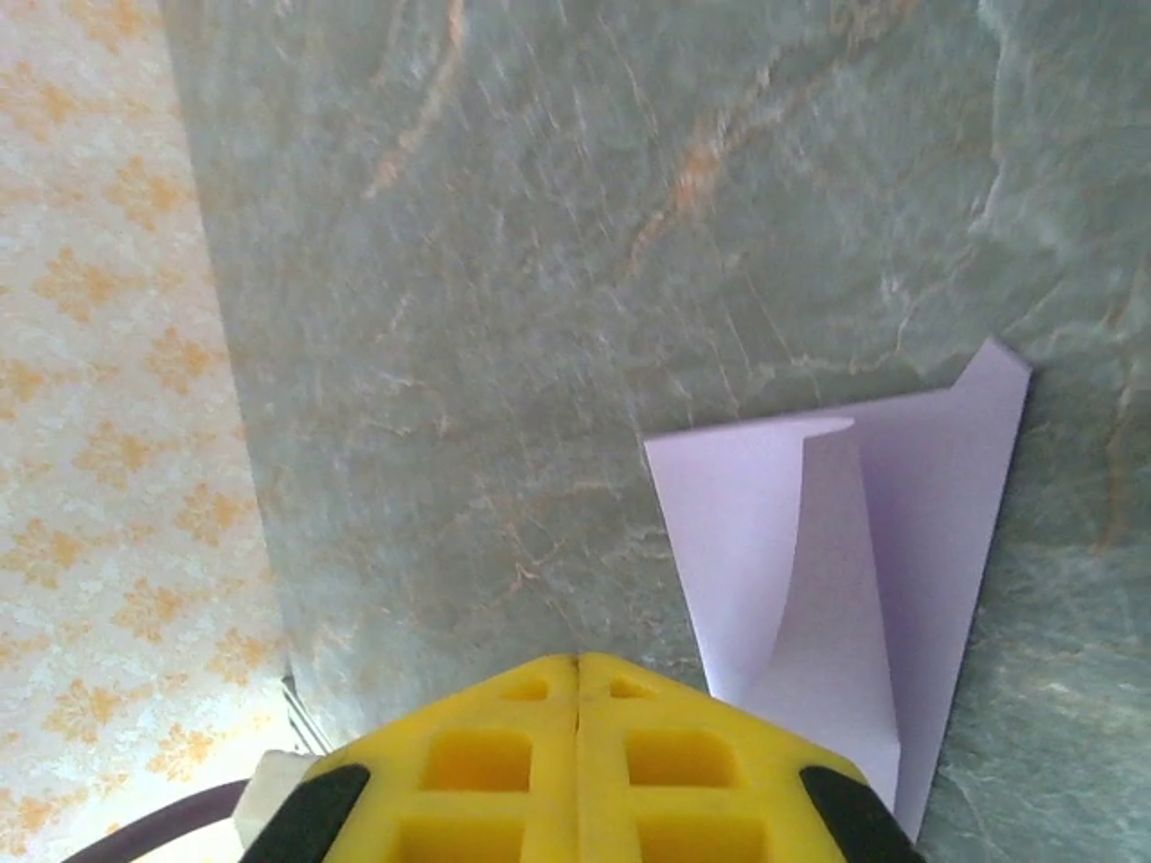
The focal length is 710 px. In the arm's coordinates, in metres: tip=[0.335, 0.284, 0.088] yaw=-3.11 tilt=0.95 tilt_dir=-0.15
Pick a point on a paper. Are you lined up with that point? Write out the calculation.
Paper: at (846, 574)
Spot straight below the gripper: (803, 586)
Error right in the image ≈ 0.005 m
Error up in the image ≈ 0.004 m
Image right, in the arm's axes = (cos(yaw), sin(yaw)) = (cos(-3.11), sin(-3.11)) = (-1.000, -0.032)
Image up, in the arm's axes = (-sin(yaw), cos(yaw)) = (0.032, -1.000)
Move = error right * image right + error up * image up = 0.005 * (-1.000, -0.032) + 0.004 * (0.032, -1.000) = (-0.005, -0.004) m
New position = tip + move = (0.335, 0.284) + (-0.005, -0.004) = (0.330, 0.280) m
Distance to move = sqrt((-0.005)^2 + (-0.004)^2) = 0.006 m
Lined up (within 0.02 m)? 0.006 < 0.02, so yes
